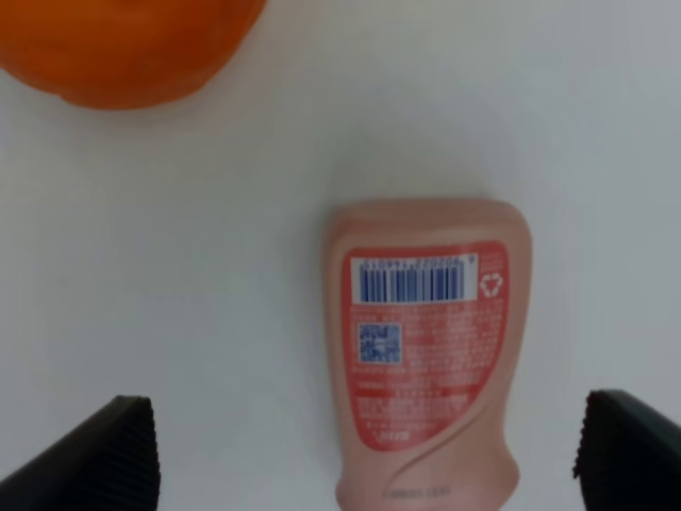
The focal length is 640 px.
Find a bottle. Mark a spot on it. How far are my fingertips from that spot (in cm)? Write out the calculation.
Where the fingertips would meet: pixel (363, 416), depth ~ 12.4 cm
Bottle: pixel (427, 279), depth ~ 15.3 cm
Forward = object depth - fingertip depth = 15.3 - 12.4 = 2.9 cm
Right of the fingertips ~ 1.6 cm
Down from the fingertips ~ -2.5 cm
Distance = sqrt(forward**2 + right**2 + down**2) = sqrt(2.9**2 + 1.6**2 + (-2.5)**2) = 4.1 cm
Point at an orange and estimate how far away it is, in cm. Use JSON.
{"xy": [102, 53], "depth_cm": 12.9}
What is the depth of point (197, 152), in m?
0.179
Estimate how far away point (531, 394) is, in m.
0.200
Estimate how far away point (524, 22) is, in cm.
17.0
